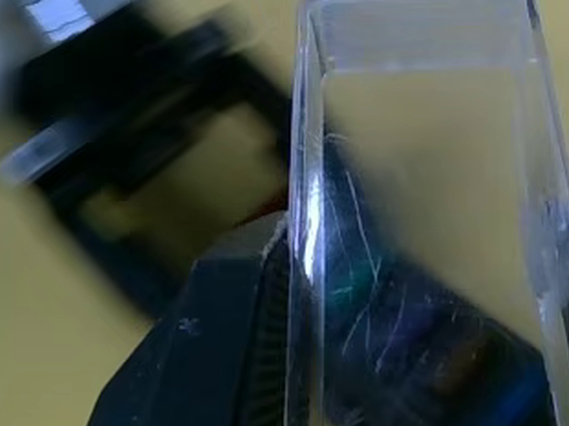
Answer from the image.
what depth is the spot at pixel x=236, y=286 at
7.3 centimeters
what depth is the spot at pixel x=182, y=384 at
6.5 centimeters
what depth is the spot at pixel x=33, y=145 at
19.5 centimeters
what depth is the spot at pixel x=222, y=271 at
7.6 centimeters
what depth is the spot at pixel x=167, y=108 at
19.8 centimeters
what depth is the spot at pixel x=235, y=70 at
20.0 centimeters
